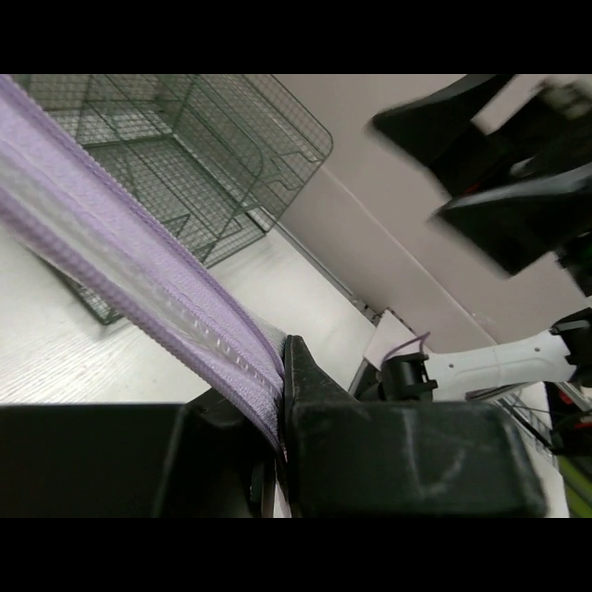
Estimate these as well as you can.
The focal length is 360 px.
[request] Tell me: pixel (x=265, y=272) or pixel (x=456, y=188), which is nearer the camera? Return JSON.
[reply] {"estimate": "pixel (x=456, y=188)"}
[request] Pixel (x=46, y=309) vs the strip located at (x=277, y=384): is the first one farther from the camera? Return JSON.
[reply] {"estimate": true}
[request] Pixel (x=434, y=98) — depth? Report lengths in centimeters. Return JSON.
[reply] {"estimate_cm": 24.3}
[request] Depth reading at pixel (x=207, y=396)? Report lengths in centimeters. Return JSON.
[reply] {"estimate_cm": 8.5}
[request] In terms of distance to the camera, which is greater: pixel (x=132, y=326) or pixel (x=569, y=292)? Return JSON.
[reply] {"estimate": "pixel (x=569, y=292)"}
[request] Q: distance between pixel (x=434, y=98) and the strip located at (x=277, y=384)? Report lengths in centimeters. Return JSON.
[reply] {"estimate_cm": 24.0}
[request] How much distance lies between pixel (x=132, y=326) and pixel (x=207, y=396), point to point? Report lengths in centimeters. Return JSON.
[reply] {"estimate_cm": 45.1}
